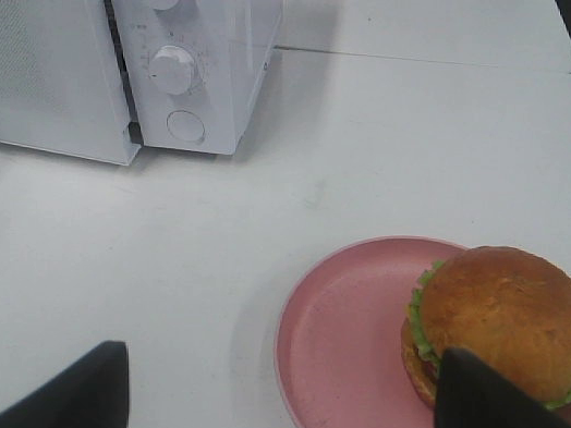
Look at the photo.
The gap between the jaw tips and the burger @ [507, 320] is about 0.231 m.
The plate @ [354, 371] is at a depth of 0.390 m.
The side-to-side move that centers the gripper on the plate @ [354, 371] is 0.051 m right.
